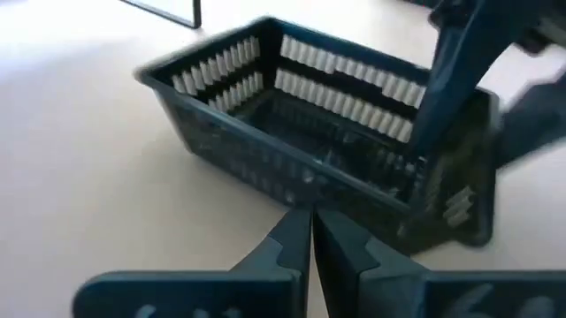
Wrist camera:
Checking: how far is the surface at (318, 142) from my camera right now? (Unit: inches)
It's about 7.7 in away.
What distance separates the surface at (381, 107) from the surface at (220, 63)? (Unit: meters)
My estimate is 0.112 m.
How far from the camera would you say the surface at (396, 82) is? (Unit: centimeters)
That's 18.5 cm.
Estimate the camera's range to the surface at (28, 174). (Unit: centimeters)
Around 15.2 cm.
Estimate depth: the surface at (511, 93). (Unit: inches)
Somewhere near 11.0 in.
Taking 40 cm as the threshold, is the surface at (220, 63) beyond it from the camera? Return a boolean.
False
